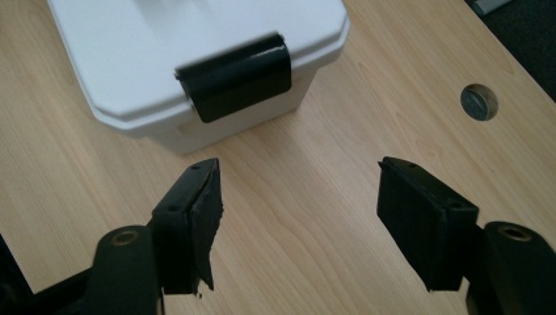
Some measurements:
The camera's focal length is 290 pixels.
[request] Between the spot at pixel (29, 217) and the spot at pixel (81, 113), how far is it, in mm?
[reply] It comes to 114 mm.
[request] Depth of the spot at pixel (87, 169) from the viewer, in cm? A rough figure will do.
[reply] 29 cm, roughly.
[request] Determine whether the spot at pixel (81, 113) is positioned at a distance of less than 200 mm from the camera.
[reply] No
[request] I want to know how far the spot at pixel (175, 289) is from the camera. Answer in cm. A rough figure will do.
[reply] Depth: 7 cm.
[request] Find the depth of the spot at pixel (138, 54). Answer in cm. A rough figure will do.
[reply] 17 cm or so.
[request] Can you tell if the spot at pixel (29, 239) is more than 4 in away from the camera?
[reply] Yes
